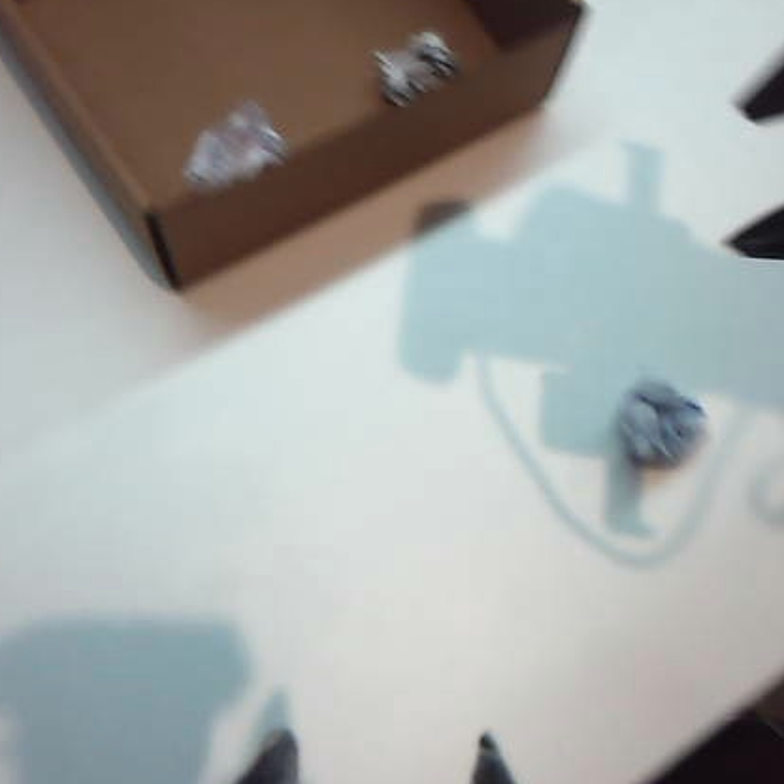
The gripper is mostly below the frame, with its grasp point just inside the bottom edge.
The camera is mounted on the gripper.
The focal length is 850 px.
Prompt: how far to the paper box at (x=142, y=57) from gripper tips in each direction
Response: The move is 14.5 cm to the left, 3.6 cm up and 36.1 cm forward.

